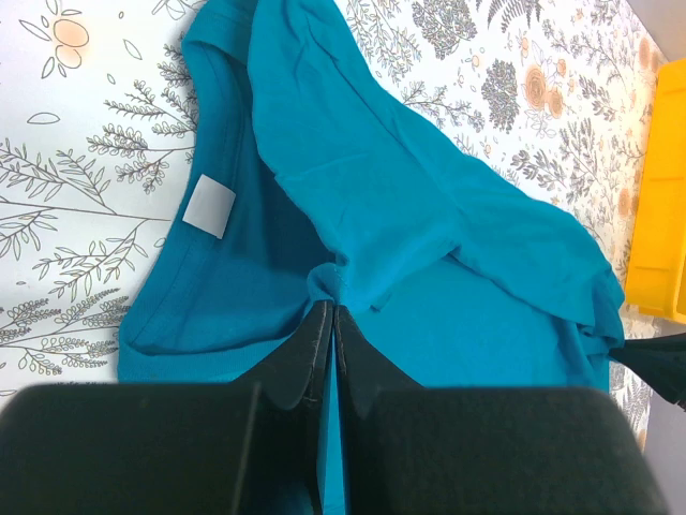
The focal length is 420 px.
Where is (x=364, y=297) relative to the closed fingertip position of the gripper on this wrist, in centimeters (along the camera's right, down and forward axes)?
(1.9, 0.3, 9.2)

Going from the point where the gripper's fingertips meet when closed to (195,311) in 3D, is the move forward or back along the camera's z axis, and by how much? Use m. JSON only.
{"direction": "forward", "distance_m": 0.067}

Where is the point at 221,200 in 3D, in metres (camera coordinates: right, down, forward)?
(-0.059, -0.032, 0.218)

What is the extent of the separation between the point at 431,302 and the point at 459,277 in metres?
0.037

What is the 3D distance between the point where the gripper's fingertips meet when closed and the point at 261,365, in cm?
6.2

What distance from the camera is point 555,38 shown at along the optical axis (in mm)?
417

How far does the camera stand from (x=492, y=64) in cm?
35.7

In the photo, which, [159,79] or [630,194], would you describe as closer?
[159,79]

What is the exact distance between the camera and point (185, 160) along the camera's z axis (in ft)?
0.693

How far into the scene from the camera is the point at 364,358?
0.092 meters

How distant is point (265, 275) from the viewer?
23.7 centimetres

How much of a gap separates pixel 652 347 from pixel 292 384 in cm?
54.7

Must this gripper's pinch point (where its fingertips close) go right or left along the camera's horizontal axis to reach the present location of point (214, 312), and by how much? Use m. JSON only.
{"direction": "left", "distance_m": 0.062}

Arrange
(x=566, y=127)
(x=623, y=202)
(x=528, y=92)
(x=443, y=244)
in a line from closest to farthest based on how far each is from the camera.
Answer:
(x=443, y=244) < (x=528, y=92) < (x=566, y=127) < (x=623, y=202)

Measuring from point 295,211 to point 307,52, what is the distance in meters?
0.088

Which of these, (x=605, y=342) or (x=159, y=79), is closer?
(x=159, y=79)

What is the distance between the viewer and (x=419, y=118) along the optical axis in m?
0.293

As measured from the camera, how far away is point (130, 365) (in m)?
0.195

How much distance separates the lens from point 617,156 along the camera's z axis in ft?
1.741

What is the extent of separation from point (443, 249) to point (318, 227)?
12.4 cm

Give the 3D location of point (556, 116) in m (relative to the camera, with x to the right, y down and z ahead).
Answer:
(0.229, -0.150, 0.430)

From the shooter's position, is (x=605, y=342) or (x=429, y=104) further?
(x=605, y=342)

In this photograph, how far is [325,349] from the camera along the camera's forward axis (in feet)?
0.324

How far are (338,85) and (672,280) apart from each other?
528 mm

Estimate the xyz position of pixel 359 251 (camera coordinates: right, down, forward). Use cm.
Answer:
(1.4, -0.6, 24.1)

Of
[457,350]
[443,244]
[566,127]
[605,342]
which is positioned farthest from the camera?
[605,342]
